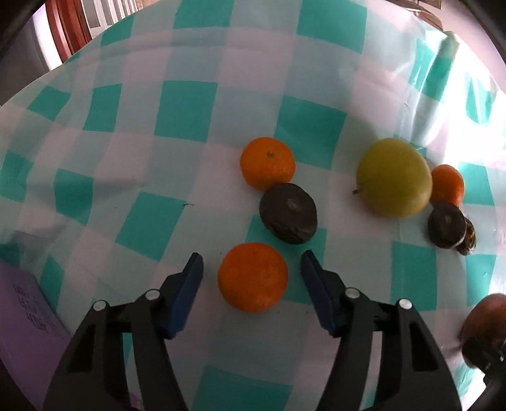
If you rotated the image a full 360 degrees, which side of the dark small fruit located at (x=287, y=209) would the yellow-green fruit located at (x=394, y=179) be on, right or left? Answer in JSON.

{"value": "right"}

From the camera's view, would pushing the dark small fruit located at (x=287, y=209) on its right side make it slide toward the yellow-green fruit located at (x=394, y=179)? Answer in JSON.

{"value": "no"}

